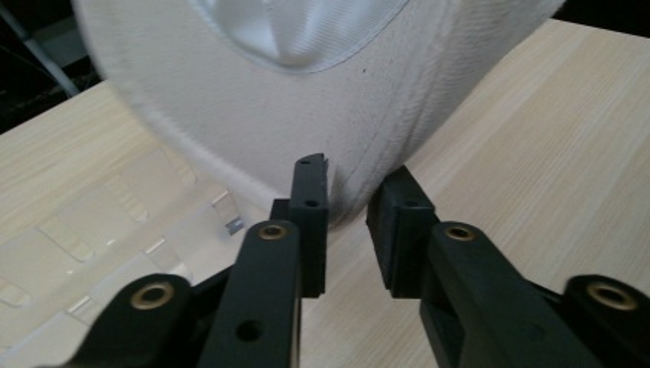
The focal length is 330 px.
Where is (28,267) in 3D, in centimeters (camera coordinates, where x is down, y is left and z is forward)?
(5.0, 17.9, 19.9)

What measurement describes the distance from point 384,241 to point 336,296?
4.89 inches

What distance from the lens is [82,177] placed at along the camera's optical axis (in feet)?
1.006

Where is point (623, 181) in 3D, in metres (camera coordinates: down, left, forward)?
(-0.002, -0.196, 0.217)

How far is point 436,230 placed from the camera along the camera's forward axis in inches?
3.00

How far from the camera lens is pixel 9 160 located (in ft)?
1.109

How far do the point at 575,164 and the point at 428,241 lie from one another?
212 millimetres

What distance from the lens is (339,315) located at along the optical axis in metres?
0.195

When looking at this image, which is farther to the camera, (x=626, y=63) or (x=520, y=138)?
(x=626, y=63)

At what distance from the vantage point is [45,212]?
0.284 meters

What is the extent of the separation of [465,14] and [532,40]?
0.327 meters

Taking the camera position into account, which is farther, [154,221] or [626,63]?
[626,63]

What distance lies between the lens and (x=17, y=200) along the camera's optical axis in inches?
11.75

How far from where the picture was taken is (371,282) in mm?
204

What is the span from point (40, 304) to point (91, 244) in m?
0.051

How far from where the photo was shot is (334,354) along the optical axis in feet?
0.597

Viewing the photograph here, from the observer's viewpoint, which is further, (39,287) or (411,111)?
(39,287)

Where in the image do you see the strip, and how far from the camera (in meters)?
[115,223], 0.219 meters
